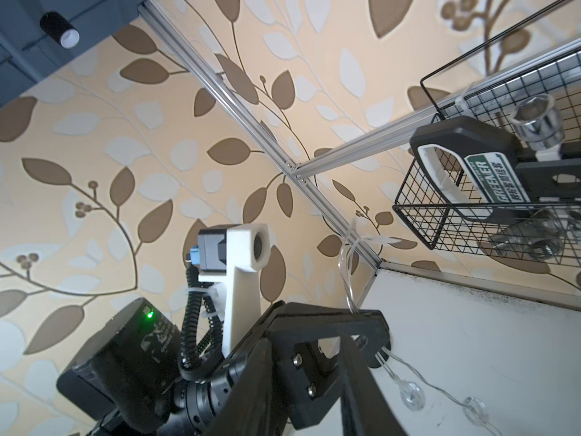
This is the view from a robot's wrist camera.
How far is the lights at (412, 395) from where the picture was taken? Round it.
Roughly 20 in.
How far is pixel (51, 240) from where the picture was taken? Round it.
Roughly 21 in.
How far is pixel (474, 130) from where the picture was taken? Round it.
Roughly 7 in.
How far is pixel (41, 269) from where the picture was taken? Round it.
Roughly 21 in.
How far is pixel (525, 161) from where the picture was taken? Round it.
Roughly 7 in.
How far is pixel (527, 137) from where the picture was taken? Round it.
Roughly 6 in.
